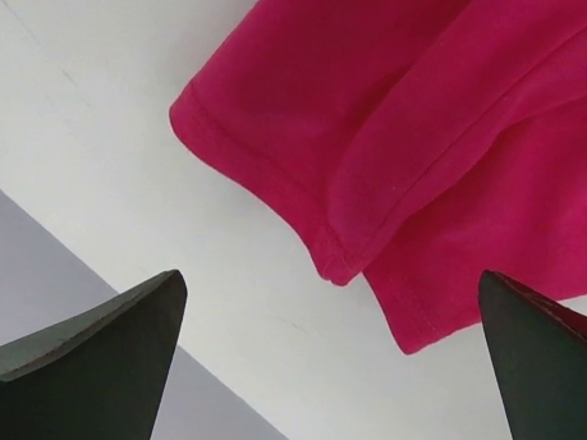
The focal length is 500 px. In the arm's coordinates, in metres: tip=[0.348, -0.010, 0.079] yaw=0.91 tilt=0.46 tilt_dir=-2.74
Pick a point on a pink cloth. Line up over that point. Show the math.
Pink cloth: at (461, 91)
Spot straight below the gripper: (377, 192)
Error right in the picture: about 0.024 m
Error up in the picture: about 0.043 m
Picture right, in the arm's axes = (cos(yaw), sin(yaw)) = (cos(0.91), sin(0.91)) = (0.614, 0.790)
Picture up, in the arm's axes = (-sin(yaw), cos(yaw)) = (-0.790, 0.614)
Move = error right * picture right + error up * picture up = 0.024 * (0.614, 0.790) + 0.043 * (-0.790, 0.614) = (-0.019, 0.045) m
New position = tip + move = (0.348, -0.010) + (-0.019, 0.045) = (0.329, 0.035) m
Distance to move = sqrt((-0.019)^2 + 0.045^2) = 0.049 m
Already lined up (within 0.02 m)? 0.049 >= 0.02, so no
